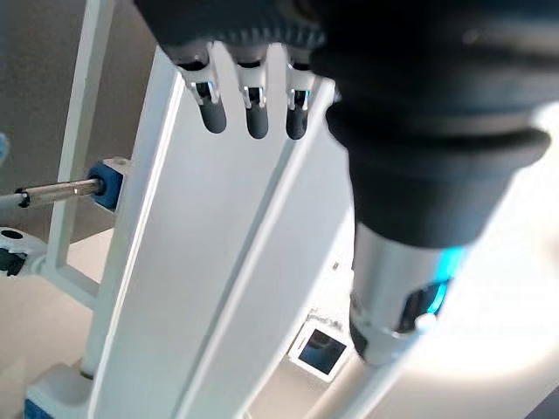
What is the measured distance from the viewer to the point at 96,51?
17.09 inches

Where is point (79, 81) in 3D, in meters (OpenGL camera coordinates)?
(-0.335, 0.236, -0.444)

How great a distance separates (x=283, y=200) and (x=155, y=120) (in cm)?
17.9

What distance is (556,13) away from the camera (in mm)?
40

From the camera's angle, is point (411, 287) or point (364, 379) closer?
point (411, 287)

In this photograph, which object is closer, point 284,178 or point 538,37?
point 538,37

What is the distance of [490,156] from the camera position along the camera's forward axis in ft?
0.169

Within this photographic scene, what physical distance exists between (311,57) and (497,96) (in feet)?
0.128

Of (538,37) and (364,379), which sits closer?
(538,37)

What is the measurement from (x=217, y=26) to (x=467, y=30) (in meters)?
0.056

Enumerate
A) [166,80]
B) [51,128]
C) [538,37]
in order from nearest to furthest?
[538,37]
[166,80]
[51,128]

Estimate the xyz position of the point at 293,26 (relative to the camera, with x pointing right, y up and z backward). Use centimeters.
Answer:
(0.2, 4.4, -6.0)

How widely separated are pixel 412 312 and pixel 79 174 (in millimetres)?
594

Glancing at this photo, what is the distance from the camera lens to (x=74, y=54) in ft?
1.646

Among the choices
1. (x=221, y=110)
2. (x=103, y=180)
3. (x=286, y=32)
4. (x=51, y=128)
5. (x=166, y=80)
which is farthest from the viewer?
(x=51, y=128)

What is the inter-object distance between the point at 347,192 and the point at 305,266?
0.079 m

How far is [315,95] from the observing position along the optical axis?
225 millimetres

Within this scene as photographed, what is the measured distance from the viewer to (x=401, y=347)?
0.297ft

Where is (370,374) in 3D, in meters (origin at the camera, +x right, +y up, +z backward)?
(0.069, -0.119, -0.217)

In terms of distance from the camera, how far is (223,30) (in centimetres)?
6.9

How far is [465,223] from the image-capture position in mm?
62

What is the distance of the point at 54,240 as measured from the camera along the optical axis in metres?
0.514

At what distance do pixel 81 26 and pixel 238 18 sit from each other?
643mm
